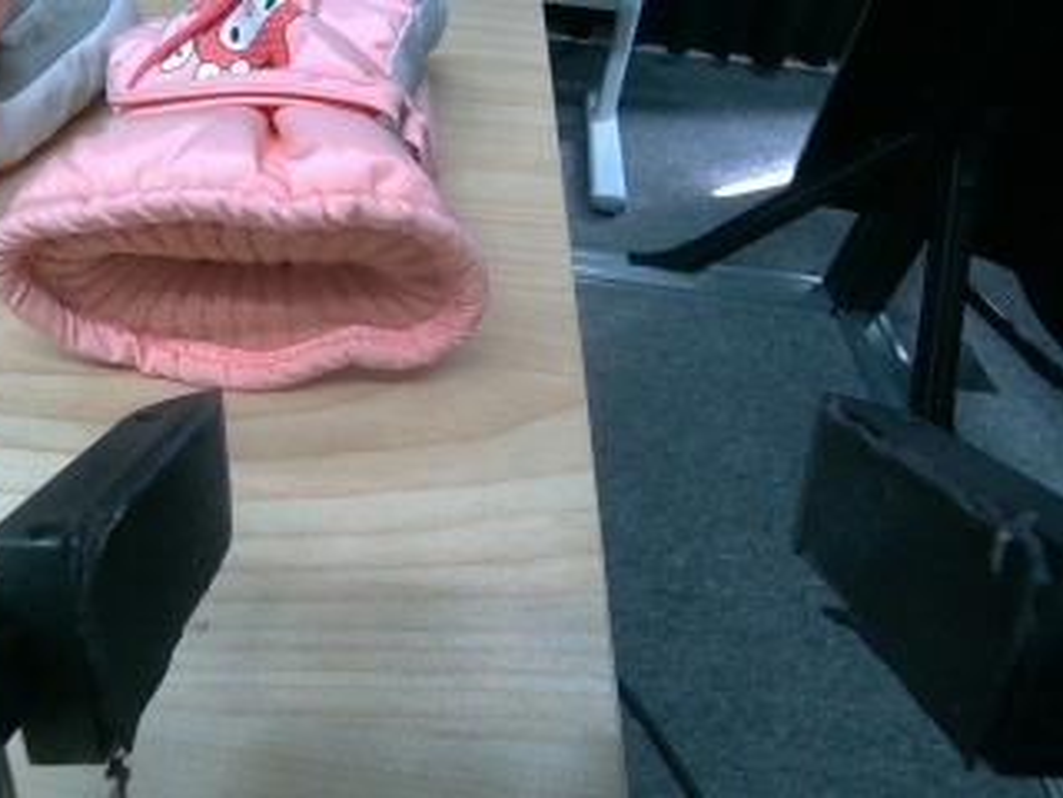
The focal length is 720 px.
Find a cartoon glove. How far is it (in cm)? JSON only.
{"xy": [227, 247], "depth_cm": 13.8}
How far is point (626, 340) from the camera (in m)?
1.105
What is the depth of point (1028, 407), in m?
1.091
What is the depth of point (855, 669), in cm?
76.2
